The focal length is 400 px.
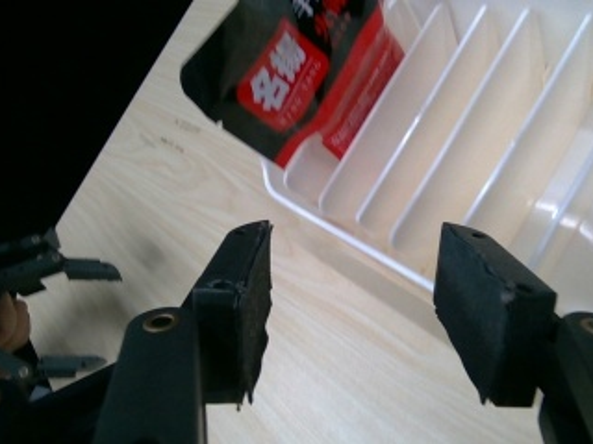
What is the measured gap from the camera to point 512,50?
17.7 centimetres

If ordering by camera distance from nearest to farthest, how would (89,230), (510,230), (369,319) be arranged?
(510,230)
(369,319)
(89,230)

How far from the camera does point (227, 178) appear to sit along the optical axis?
0.352 m

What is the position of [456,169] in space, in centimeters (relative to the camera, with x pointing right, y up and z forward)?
(7.5, 2.5, 18.5)

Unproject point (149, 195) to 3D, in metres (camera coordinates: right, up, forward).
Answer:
(-0.148, 0.027, 0.414)

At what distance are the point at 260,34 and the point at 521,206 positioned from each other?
14.9cm

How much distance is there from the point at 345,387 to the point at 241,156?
0.208 m

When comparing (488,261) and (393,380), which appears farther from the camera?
(393,380)

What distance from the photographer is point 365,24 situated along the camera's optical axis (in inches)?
7.45

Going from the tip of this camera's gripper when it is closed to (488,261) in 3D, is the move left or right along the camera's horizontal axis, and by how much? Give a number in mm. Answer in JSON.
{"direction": "right", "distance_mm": 23}

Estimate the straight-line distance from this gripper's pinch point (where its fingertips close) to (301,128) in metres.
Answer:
0.092

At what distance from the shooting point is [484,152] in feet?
0.646

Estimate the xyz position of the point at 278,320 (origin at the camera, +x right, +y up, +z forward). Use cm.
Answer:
(-1.2, -6.7, 27.3)

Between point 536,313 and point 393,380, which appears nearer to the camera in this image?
point 536,313

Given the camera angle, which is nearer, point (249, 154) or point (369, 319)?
point (369, 319)

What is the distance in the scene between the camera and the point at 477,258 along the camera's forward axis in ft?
0.258

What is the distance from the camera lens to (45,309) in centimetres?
46.0

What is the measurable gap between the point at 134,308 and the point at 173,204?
0.329 feet

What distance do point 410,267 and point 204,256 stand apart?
19.6 centimetres

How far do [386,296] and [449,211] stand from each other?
0.222 ft

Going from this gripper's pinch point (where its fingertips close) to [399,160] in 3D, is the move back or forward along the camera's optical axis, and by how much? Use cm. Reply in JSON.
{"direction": "forward", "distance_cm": 7.7}

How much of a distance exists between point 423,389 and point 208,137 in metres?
0.289

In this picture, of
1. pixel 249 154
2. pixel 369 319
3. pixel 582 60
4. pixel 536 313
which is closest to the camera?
pixel 536 313

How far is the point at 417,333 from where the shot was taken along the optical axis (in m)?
0.218

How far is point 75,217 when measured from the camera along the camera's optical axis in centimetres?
48.9

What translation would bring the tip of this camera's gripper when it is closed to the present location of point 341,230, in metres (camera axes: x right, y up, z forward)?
(0.010, 0.002, 0.094)

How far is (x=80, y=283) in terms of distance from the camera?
0.433 metres
